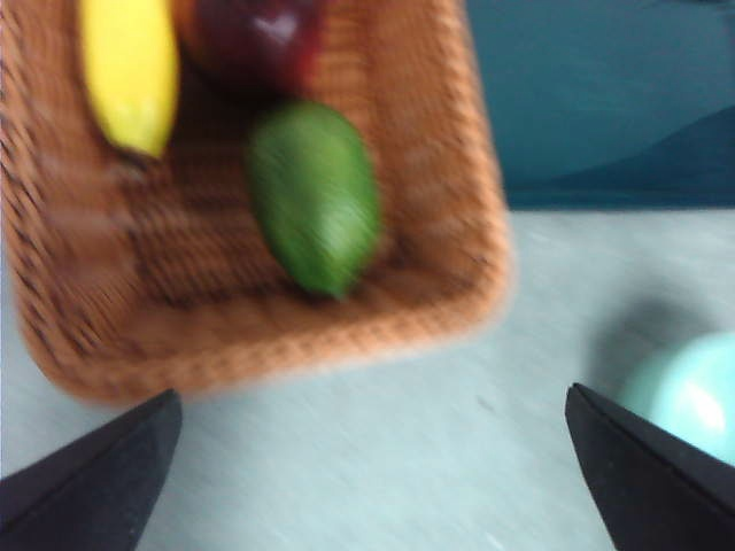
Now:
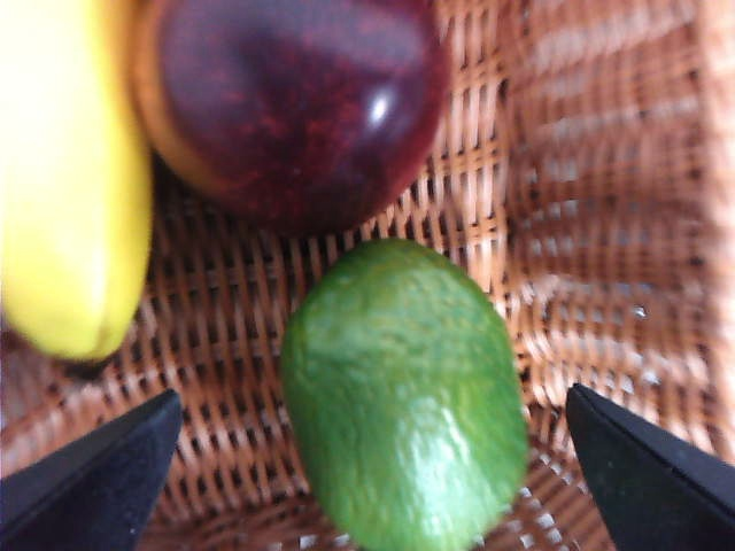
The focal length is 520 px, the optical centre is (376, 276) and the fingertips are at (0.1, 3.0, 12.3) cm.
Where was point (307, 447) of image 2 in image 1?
[260, 197]
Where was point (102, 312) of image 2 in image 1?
[151, 120]
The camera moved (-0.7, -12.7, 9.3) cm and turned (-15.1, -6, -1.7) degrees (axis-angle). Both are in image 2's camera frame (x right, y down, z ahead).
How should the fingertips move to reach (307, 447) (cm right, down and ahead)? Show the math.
Same point in image 1: (260, 197)
Lens distortion: small
Without the rotation = (260, 197) rotated by (15.1, 6, 1.7) degrees = (314, 47)
Parallax in y = 47 - 447 = -400 px
Pixels from centre = 47 - 276 = -229 px
Depth = (focal length * move down - pixels from centre * move ahead) / parallax = (520 * (-12.7) - (-229) * 9.3) / (-400) = (-6604 - (-2129.7)) / (-400) = -4474.3 / (-400) = 11.2 cm
Right of the camera = (x - centre x) * depth / focal length = (307 - 376) * 11.2 / 520 = -1.5 cm
Down from the camera = (y - centre y) * depth / focal length = (447 - 276) * 11.2 / 520 = 3.7 cm
From the fingertips = (right, down, depth) - fingertips = (-1.5, 3.7, 11.2) - (0.1, 3.0, 12.3) = (-1.6, 0.7, -1.1) cm
Between the fingers? yes
